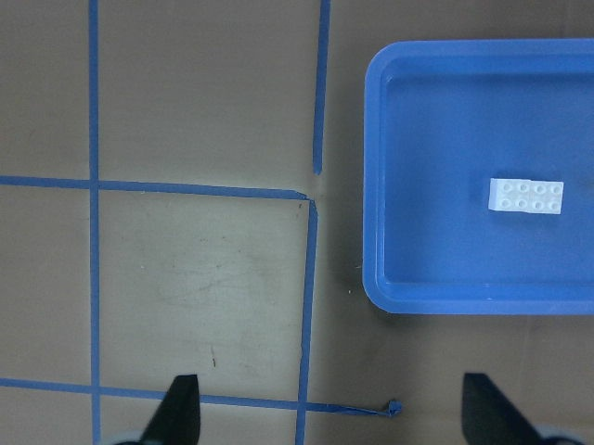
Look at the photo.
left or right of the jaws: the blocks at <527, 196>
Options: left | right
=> right
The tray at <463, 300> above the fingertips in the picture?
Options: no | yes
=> yes
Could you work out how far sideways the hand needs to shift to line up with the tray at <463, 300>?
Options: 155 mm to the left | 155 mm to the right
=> 155 mm to the right
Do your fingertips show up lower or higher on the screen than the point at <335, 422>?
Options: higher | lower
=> higher
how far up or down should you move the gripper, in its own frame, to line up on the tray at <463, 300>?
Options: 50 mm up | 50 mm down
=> 50 mm down
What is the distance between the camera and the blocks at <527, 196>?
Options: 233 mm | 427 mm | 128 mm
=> 427 mm
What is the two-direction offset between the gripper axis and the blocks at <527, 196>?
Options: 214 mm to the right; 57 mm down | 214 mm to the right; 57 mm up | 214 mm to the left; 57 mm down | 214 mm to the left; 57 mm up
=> 214 mm to the right; 57 mm up
